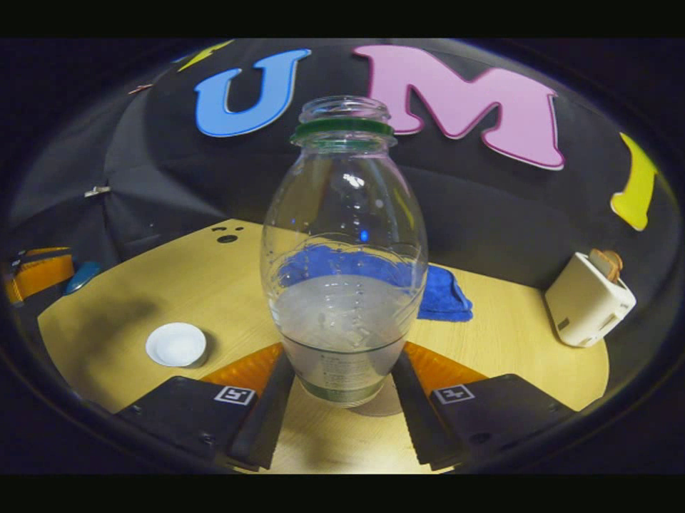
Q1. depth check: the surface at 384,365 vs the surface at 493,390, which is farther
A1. the surface at 384,365

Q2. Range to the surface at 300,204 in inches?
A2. 2.8 in

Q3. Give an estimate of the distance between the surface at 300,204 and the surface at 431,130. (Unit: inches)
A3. 14.6 in

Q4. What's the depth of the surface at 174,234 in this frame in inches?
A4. 19.7 in

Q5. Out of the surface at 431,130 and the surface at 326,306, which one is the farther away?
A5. the surface at 431,130

